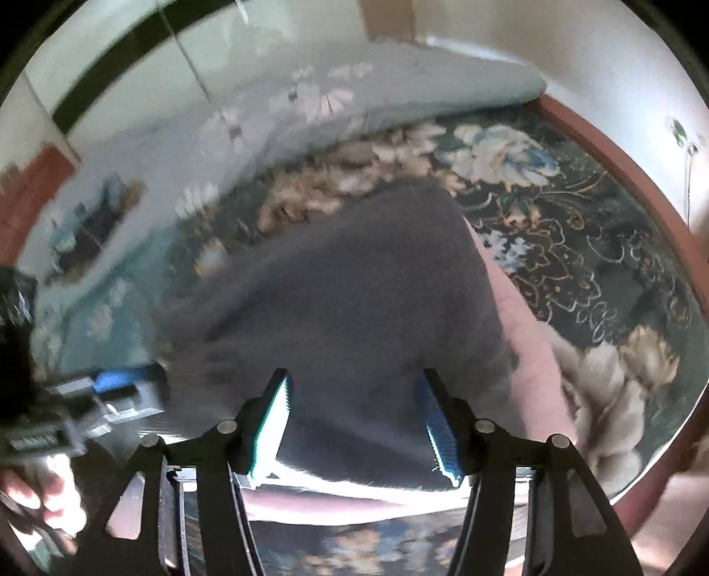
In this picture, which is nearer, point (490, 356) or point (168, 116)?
point (490, 356)

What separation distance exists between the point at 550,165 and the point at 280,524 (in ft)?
1.858

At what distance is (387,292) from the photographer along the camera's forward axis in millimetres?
130

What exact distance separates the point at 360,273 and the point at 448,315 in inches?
1.88

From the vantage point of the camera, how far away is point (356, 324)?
128mm

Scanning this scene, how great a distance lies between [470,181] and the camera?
0.310 m

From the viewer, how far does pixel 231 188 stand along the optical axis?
1.480 feet

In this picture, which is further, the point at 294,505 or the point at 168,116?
the point at 168,116

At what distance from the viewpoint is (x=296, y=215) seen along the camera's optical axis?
364mm

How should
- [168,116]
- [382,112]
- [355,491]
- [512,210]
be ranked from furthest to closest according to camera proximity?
1. [168,116]
2. [382,112]
3. [512,210]
4. [355,491]

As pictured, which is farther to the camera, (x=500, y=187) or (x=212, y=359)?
(x=500, y=187)

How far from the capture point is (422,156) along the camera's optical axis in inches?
14.16

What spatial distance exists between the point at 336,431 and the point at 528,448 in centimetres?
8.1

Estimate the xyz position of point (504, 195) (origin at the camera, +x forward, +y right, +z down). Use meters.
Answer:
(0.286, 0.192, -0.136)

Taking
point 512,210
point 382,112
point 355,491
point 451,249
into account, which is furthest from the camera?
point 382,112

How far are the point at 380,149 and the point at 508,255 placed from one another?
0.276m

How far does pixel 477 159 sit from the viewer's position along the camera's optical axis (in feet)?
1.081

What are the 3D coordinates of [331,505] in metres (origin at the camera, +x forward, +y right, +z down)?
(0.132, -0.013, 0.123)

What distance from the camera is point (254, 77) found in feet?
3.641

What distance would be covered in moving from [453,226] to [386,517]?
0.179m

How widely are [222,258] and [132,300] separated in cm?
25.7

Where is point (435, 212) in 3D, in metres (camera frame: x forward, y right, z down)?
(0.142, 0.047, -0.050)

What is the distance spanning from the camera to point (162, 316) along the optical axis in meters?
0.359
